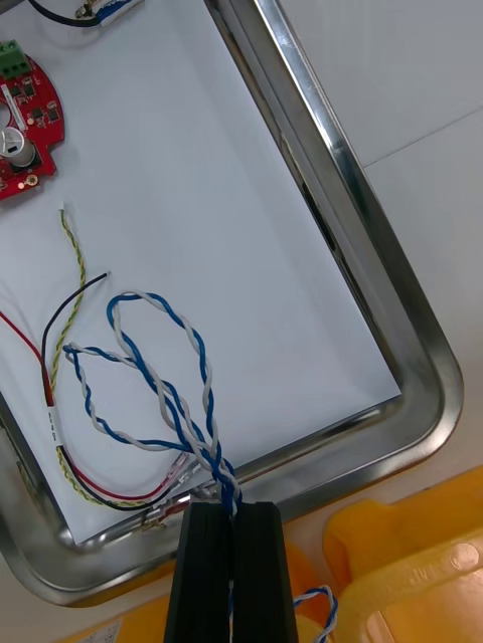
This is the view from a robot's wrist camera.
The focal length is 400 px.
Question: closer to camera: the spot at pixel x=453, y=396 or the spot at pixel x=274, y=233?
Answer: the spot at pixel x=453, y=396

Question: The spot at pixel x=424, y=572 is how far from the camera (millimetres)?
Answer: 163 mm

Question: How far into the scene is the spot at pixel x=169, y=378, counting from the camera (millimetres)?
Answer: 231 mm

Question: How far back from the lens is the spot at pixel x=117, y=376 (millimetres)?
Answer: 233 mm

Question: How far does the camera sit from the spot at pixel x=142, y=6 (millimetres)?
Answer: 219 mm

